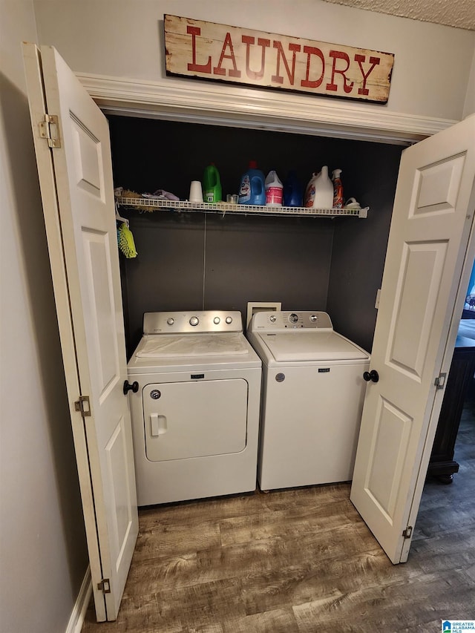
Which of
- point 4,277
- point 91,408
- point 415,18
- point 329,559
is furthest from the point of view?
point 329,559

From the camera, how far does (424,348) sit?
125cm

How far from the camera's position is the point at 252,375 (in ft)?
5.42

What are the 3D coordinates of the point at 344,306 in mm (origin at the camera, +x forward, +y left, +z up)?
(2150, -803, 78)

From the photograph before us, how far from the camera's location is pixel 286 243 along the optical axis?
2.26 meters

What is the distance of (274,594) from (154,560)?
2.01 feet

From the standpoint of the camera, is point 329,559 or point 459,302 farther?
point 329,559

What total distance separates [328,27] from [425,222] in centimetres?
85

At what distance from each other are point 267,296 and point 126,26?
1.70 meters

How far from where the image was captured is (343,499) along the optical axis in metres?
1.87

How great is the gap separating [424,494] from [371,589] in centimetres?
85

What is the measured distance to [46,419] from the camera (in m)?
1.01

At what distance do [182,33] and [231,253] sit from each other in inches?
51.4

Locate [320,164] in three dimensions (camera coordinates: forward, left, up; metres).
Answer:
(2.18, -0.63, 1.16)

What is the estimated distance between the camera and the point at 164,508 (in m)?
1.77

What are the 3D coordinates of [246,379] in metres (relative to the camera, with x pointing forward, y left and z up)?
(1.65, -0.05, -0.36)

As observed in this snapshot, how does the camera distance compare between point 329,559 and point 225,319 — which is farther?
point 225,319

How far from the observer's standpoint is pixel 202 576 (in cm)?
140

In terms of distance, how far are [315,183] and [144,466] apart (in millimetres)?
2055

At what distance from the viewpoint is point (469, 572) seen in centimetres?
143

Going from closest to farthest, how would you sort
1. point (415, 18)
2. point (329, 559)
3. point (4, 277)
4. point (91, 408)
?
point (4, 277)
point (91, 408)
point (415, 18)
point (329, 559)

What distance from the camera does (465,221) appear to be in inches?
41.6

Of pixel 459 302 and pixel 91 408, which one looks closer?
pixel 91 408
